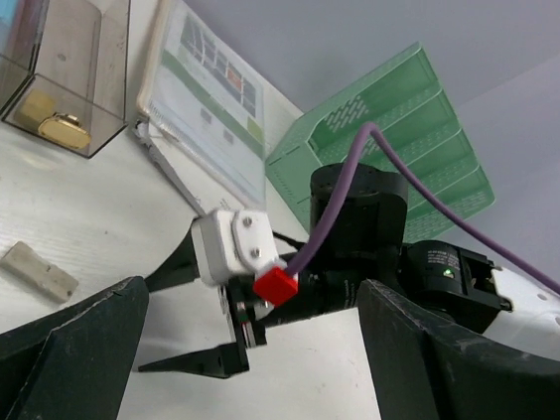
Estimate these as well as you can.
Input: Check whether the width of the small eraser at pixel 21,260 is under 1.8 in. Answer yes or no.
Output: yes
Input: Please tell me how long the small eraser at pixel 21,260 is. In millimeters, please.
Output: about 56 mm
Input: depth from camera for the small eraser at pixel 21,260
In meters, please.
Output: about 0.282 m
